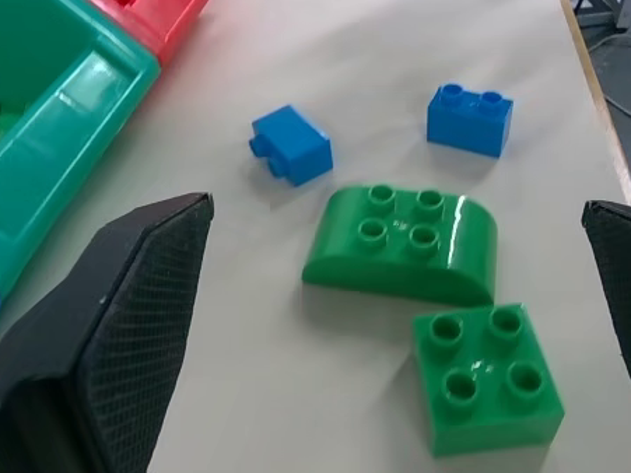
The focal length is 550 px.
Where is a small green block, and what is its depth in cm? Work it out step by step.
Position in the image: (486, 378)
Edge pixels: (477, 308), (501, 448)
Size in the image = √((501 - 477)² + (448 - 308)²) = 142 px
Actual size ≈ 3.8 cm
Depth = focal length × actual size / size in the image = 550 × 3.8 / 142 = 14.7 cm
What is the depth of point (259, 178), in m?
0.238
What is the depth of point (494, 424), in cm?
13.8
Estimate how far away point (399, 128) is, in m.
0.255
